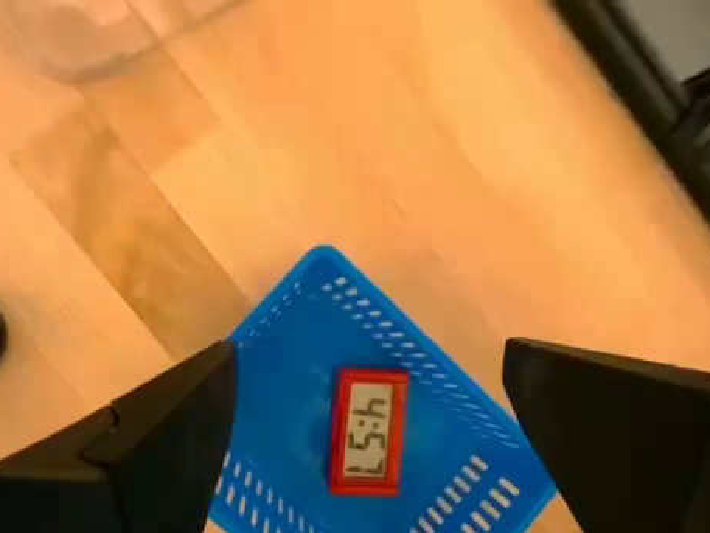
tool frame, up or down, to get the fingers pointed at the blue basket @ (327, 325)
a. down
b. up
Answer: a
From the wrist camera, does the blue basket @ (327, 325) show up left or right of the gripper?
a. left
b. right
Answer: a
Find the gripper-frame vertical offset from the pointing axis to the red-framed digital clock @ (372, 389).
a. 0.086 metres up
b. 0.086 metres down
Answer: b
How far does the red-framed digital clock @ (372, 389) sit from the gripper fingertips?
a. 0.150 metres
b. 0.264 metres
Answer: a
